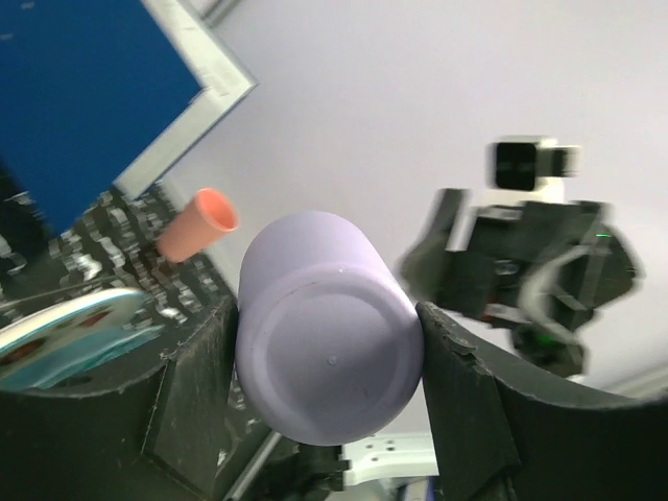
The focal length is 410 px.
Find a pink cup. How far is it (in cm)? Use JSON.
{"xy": [207, 218], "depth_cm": 65.9}
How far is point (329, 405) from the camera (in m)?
0.13
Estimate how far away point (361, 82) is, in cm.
76.7
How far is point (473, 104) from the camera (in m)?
0.73
